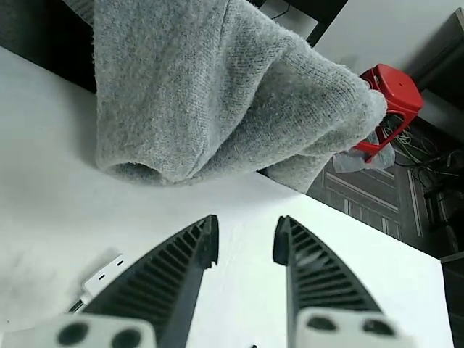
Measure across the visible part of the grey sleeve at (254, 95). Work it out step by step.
Actual size ≈ 25.7 cm
Opposite edges: (97, 88), (385, 101)
Size in the image = sqrt((385 - 97)^2 + (101 - 88)^2) = 288 px
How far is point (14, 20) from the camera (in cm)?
40.6
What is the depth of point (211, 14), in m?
0.237
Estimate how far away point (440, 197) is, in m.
1.719
